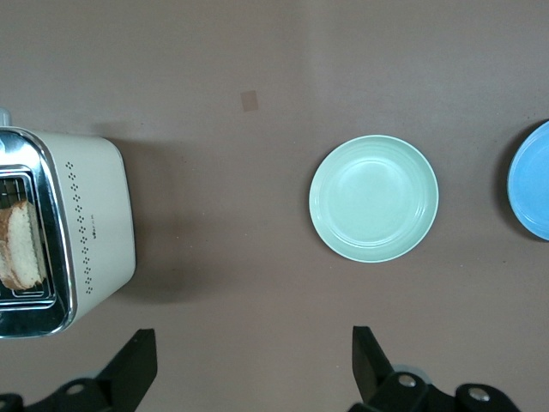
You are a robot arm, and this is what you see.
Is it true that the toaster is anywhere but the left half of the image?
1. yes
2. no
2.
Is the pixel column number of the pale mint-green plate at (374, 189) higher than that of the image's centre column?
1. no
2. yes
2.
